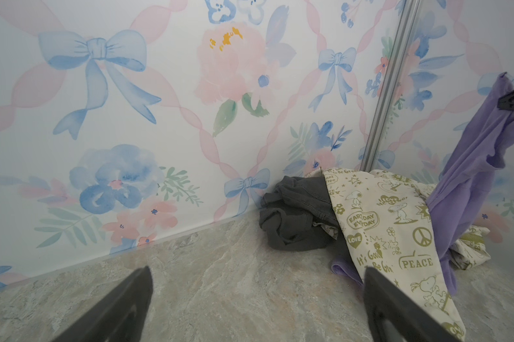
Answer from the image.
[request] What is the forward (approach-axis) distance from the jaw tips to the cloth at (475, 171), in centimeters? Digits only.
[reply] 22.6
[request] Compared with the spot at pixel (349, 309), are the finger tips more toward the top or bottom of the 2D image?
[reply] top
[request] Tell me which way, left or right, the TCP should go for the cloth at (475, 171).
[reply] right
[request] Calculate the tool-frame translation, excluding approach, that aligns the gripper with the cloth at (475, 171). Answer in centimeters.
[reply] 34.5 to the right, 8.5 down
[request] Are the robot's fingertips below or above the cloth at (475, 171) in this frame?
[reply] below
